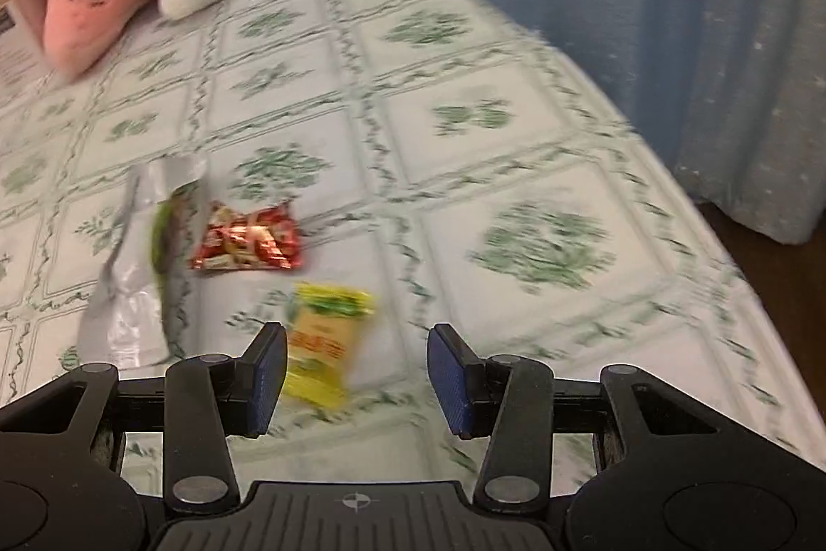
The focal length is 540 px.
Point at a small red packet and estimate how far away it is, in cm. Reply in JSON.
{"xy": [263, 238], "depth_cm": 22.1}
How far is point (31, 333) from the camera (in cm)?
23.5
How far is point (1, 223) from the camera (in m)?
0.31
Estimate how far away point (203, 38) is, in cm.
40.5
